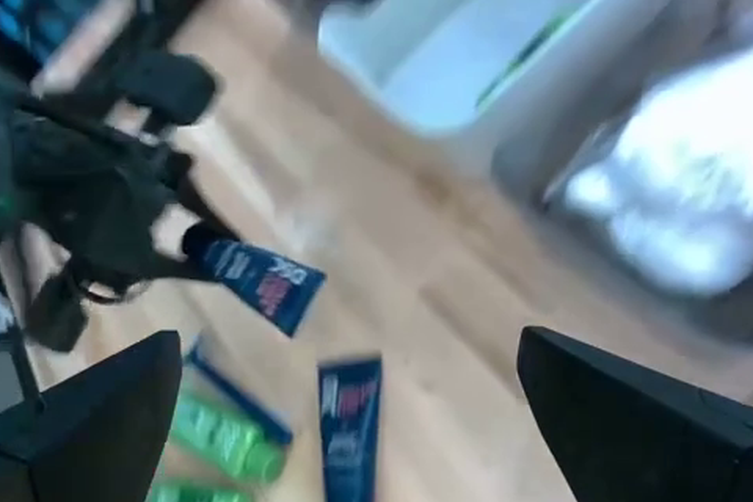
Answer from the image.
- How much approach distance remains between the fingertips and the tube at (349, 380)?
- Estimated 7.6 inches.
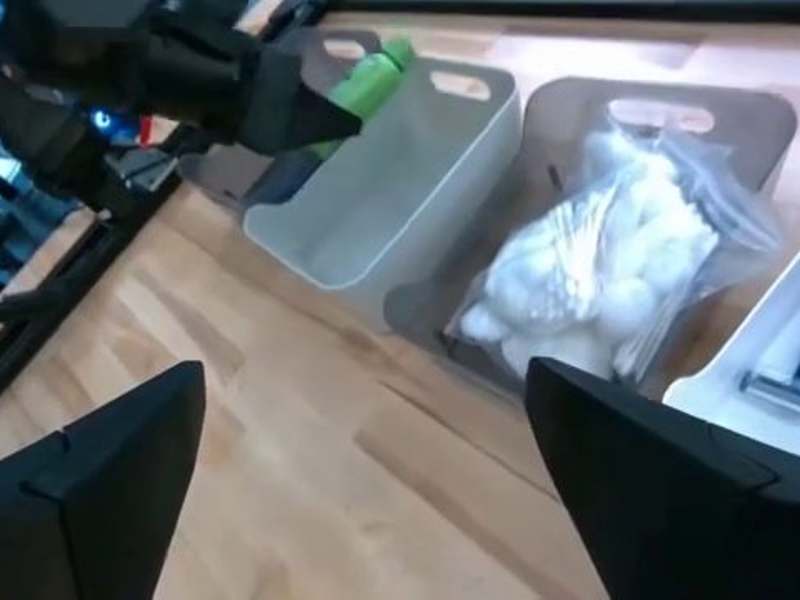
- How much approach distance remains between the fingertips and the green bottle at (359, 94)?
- Estimated 12.4 inches.
